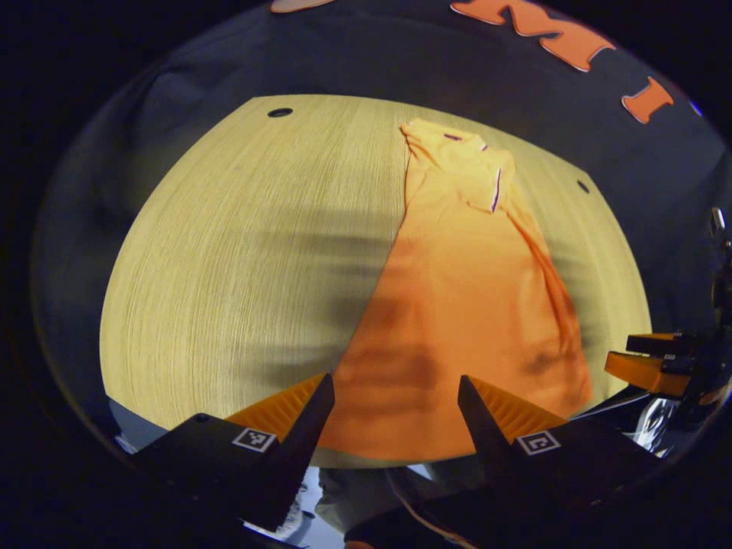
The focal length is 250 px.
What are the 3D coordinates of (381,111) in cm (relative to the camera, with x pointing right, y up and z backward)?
(1.8, 39.7, -41.5)

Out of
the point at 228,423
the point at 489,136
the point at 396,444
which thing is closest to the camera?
the point at 228,423

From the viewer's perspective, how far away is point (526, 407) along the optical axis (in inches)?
3.33

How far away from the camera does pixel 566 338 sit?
24.9 cm

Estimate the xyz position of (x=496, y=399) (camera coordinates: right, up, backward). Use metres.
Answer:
(0.067, -0.076, -0.100)

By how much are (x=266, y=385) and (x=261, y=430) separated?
0.474ft

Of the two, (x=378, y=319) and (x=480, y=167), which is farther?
(x=480, y=167)

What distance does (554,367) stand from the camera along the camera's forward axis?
0.235m

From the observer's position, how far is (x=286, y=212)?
28.7 cm

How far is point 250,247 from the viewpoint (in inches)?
10.35

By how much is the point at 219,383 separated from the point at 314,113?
552mm

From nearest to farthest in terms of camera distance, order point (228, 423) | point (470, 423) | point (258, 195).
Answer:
1. point (228, 423)
2. point (470, 423)
3. point (258, 195)

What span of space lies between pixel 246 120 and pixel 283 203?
1.210ft

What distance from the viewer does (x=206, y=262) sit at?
0.250 metres

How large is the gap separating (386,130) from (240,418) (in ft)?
1.612

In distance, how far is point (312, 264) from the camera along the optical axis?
0.865 feet

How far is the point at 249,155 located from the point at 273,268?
0.249m

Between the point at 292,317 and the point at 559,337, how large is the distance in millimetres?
348

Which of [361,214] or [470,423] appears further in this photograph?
[361,214]

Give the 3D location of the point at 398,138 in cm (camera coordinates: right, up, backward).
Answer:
(4.9, 27.8, -37.3)

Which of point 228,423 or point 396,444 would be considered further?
point 396,444

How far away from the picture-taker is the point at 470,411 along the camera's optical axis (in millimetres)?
106

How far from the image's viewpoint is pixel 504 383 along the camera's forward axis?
22.7cm
